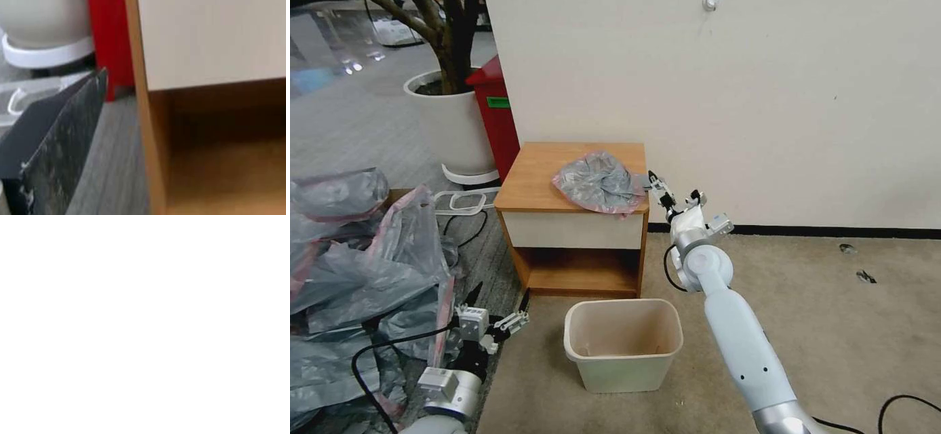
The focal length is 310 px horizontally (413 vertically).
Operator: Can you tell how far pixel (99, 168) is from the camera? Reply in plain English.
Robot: Estimated at 743 millimeters.
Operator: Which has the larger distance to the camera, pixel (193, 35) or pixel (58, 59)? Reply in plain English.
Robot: Pixel (58, 59), it's more distant.
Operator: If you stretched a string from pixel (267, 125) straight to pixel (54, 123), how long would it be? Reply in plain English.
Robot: About 603 millimeters apart.
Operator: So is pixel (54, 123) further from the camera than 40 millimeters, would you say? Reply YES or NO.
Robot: YES.
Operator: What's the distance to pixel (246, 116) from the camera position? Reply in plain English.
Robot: Somewhere near 658 millimeters.
